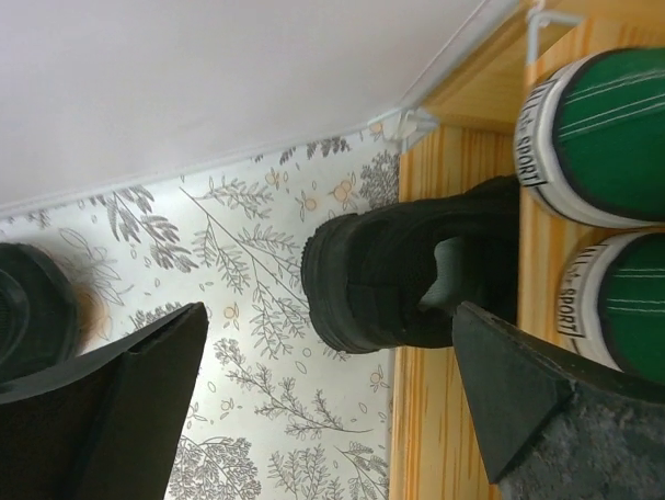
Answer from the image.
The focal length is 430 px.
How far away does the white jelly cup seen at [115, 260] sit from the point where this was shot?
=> not in view
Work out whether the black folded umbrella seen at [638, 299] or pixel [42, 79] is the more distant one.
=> not in this picture
